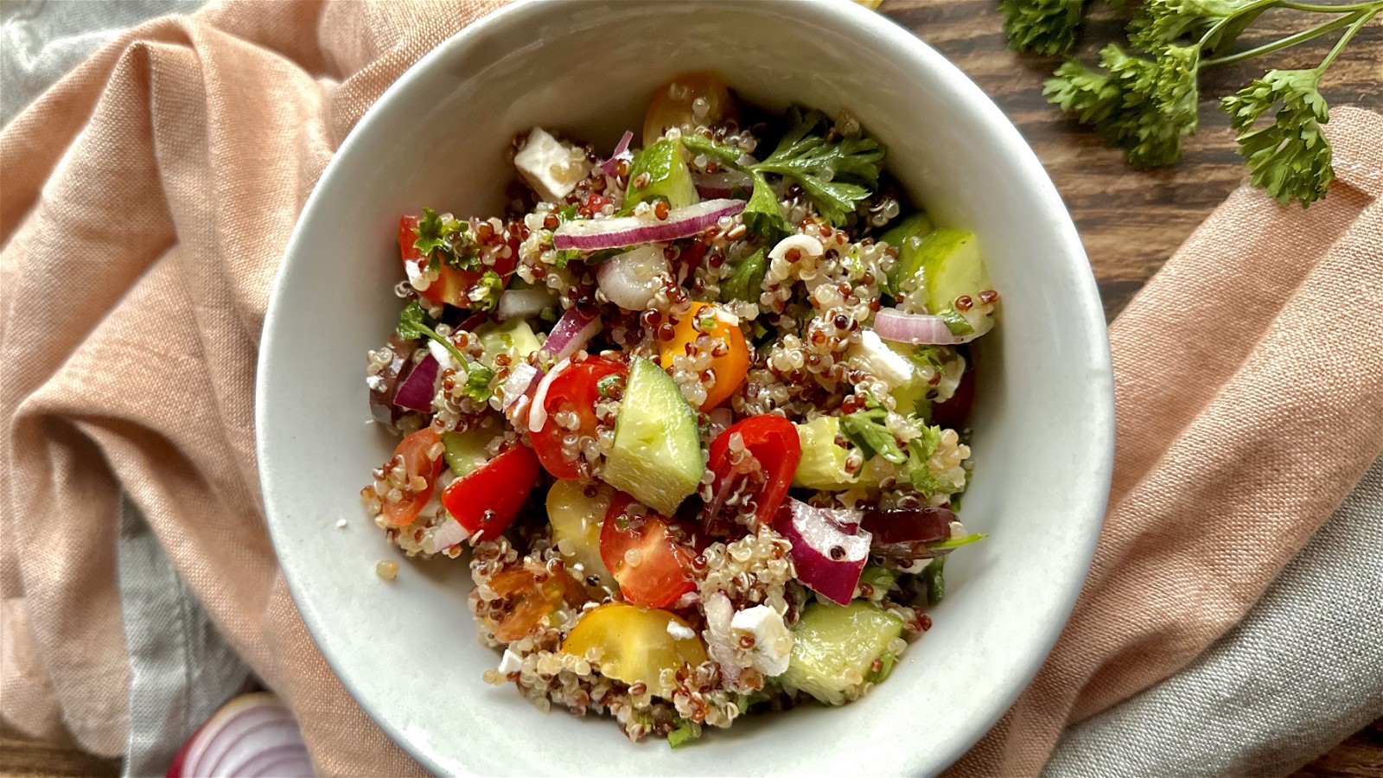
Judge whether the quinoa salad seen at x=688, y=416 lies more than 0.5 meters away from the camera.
No.
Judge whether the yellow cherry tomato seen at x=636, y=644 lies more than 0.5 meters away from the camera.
No.
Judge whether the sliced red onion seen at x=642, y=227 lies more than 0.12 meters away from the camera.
Yes.
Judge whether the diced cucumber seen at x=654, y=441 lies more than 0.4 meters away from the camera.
No.
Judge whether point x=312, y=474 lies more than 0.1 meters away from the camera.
Yes.
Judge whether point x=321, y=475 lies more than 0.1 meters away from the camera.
Yes.
